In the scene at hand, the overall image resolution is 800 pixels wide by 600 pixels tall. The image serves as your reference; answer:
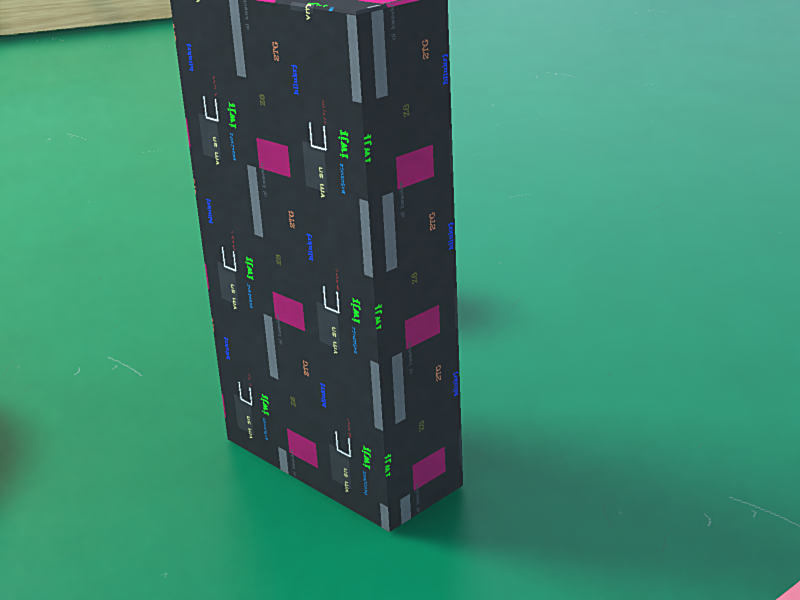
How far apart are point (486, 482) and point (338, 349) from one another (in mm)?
79

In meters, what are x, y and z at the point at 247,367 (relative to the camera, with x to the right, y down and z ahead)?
(-0.054, 0.024, 0.403)

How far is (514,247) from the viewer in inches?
23.28

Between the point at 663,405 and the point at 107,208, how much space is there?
37.7cm

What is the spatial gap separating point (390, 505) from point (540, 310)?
0.177 meters

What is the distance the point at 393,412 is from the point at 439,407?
0.072ft

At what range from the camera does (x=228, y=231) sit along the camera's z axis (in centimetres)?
38.3

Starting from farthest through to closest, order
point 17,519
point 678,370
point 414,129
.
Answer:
1. point 678,370
2. point 17,519
3. point 414,129

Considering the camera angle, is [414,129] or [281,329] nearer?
[414,129]

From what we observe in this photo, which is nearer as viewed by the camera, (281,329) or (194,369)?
(281,329)

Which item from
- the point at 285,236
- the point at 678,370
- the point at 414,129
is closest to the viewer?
the point at 414,129

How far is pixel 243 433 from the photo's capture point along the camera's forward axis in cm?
42.0

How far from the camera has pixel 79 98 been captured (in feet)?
3.039

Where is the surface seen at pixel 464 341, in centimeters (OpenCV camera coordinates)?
(2.8, 1.8, 49.7)

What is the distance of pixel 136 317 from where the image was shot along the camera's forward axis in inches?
21.11

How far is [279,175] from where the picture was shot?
35.2 cm

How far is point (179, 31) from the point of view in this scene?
0.365m

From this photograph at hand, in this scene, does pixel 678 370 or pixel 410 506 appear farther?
pixel 678 370

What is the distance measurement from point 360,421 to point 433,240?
6.3 centimetres

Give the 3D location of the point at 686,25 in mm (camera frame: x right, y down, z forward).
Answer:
(267, -256, 1065)

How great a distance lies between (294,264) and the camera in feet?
1.186

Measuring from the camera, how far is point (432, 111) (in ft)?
1.096

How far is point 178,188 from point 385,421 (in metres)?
0.388
